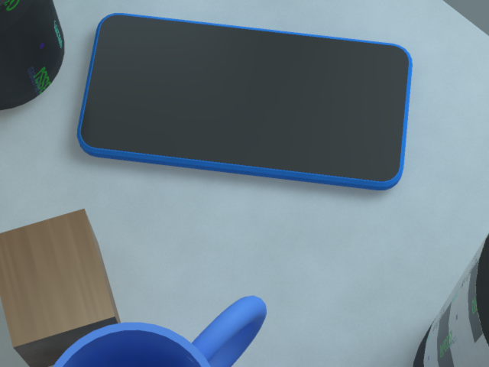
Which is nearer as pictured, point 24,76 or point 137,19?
point 24,76

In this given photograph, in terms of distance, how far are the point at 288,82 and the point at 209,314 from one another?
115 mm

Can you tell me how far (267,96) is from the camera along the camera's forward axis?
551 millimetres

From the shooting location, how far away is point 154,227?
0.54m

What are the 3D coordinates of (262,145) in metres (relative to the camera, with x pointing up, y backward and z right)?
(0.017, -0.543, 0.008)

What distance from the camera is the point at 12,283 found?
479 mm

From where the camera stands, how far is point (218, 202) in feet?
1.78

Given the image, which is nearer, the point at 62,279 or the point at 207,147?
the point at 62,279

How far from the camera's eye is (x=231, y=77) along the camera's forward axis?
55.5cm

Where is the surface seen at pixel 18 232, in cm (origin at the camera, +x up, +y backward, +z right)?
(-2.0, -48.7, -9.3)

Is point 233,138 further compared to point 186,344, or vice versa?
point 233,138

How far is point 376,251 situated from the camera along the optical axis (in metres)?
0.53

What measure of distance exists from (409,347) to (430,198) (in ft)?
0.23

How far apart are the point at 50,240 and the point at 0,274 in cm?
2.4

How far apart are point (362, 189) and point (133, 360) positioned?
0.14 metres

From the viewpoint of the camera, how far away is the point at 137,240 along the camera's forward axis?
21.09 inches

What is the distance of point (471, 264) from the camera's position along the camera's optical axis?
0.39 m

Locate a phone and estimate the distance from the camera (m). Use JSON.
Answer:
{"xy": [247, 101], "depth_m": 0.550}
